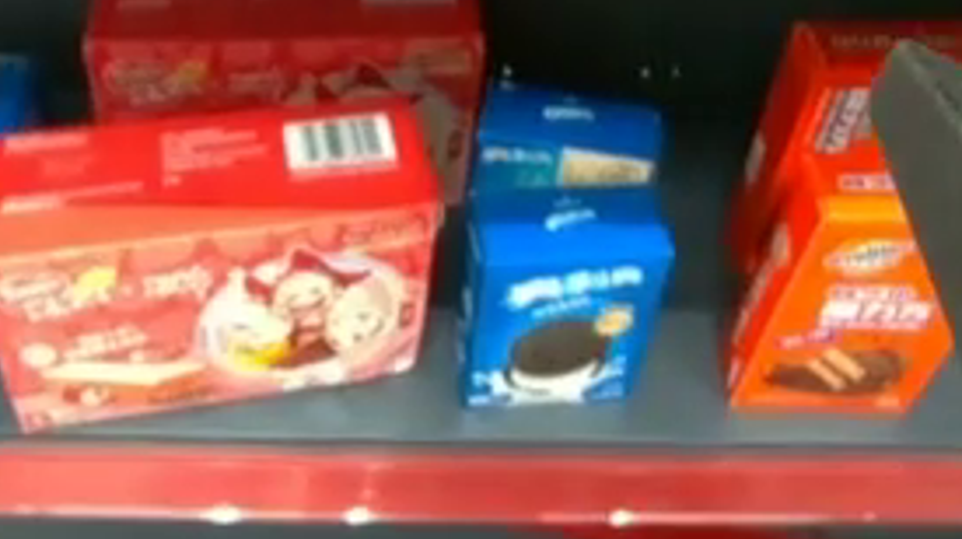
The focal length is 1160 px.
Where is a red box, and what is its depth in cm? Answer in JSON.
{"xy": [208, 267], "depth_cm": 56.1}
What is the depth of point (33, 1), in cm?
77.9
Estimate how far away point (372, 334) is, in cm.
62.5
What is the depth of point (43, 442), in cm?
64.0
